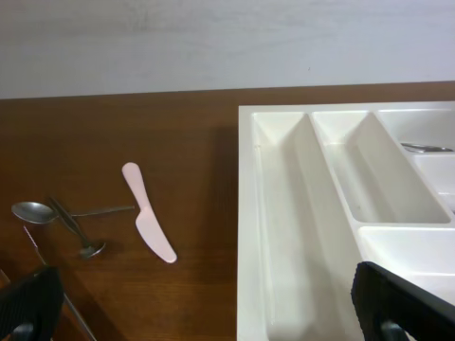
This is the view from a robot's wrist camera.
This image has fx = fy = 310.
Operator: Which of the pale plastic knife at <148, 226> or the handle at <131, 171> sits with a smaller gap to the image's lower border?
Robot: the pale plastic knife
Operator: Advising a photographer using on-camera flash on two matching objects: which risks being overexposed, the utensil at <74, 313> or the handle at <131, 171>?
Robot: the utensil
Operator: Pushing the pale plastic knife at <148, 226> from its left side in the image, would it travel toward the edge or the middle of the photo?
Robot: the middle
Operator: Seen from the camera, does reaching the pale plastic knife at <148, 226> from its right put the hand between the utensil at <74, 313> and the pale plastic knife at <148, 226>?
Robot: no
Operator: Scanning upward from the bottom edge of the image, which of the utensil at <74, 313> or the pale plastic knife at <148, 226> do you hit first?
Robot: the utensil
Operator: With col = 1 - int(2 * x / width), which index would the utensil at <74, 313> get, column 1 or column 0?
Robot: column 1
